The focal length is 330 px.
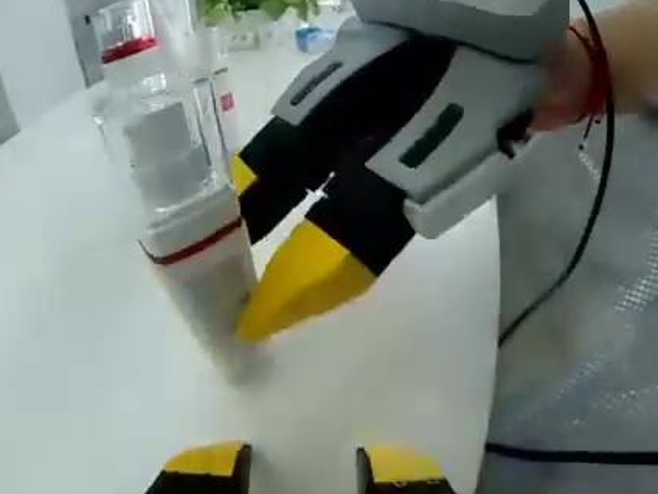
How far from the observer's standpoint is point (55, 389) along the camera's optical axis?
12.1cm

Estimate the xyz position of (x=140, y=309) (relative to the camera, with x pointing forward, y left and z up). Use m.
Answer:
(0.162, 0.107, -0.033)

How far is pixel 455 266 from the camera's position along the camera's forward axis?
0.188 m

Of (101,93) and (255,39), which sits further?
(255,39)

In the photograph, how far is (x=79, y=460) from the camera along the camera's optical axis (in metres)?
0.096

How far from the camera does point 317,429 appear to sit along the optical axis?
120mm

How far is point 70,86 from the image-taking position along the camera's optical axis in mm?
1833

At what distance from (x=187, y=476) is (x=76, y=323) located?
5.77 inches

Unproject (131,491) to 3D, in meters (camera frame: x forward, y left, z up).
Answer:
(0.091, 0.084, -0.101)

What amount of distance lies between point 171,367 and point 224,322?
64 mm

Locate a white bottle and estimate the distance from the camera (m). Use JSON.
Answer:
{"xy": [190, 241], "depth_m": 0.077}

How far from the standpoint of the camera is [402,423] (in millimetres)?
122

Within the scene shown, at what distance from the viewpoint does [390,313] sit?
163mm

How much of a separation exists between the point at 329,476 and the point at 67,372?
0.150 m

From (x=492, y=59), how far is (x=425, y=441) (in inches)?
5.67

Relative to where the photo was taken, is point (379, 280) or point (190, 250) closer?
point (190, 250)

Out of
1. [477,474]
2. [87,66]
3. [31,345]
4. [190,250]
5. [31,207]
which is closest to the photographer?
[190,250]

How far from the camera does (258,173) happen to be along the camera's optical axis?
11.6cm

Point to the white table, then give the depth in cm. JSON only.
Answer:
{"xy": [27, 358], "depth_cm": 13.2}
